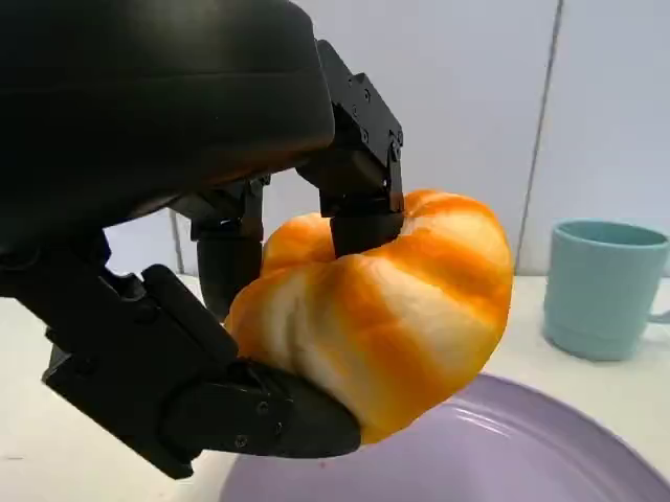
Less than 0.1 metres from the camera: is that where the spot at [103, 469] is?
no
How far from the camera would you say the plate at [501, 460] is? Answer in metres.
Roughly 0.222 metres.
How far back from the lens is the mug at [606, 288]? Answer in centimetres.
Roughly 30.5 centimetres.
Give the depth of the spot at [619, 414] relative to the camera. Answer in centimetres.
It's 26.9 centimetres away.
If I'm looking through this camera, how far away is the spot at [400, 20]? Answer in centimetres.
Depth: 38.4 centimetres.
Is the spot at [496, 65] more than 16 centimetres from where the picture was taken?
yes
